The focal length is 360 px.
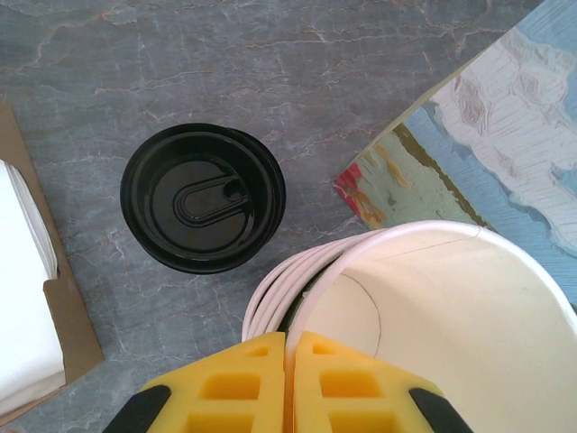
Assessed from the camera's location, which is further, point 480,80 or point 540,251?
point 540,251

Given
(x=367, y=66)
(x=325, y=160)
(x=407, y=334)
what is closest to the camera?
(x=407, y=334)

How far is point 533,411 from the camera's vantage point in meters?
0.104

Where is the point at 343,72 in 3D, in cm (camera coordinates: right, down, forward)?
(5.2, -12.9, 31.4)

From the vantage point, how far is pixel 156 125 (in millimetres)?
281

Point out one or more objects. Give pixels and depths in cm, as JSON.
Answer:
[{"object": "paper bag", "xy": [469, 153], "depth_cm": 15.2}, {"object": "desk", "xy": [270, 54], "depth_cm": 30.6}, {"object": "takeout coffee", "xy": [203, 197], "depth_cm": 22.1}]

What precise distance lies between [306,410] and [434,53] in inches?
14.18

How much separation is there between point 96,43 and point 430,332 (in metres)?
0.315

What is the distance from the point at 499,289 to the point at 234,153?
16.4 centimetres

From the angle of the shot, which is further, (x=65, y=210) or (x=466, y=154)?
(x=65, y=210)

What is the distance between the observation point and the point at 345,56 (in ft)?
1.041

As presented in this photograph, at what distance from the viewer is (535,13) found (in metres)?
0.102

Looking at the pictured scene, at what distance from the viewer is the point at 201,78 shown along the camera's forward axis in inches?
11.53

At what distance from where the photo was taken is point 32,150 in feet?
0.865

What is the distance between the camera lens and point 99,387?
0.811 ft

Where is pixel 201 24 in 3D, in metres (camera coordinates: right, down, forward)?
(-0.070, -0.164, 0.300)

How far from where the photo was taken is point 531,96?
0.115 meters

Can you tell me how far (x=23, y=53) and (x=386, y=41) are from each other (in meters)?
0.304
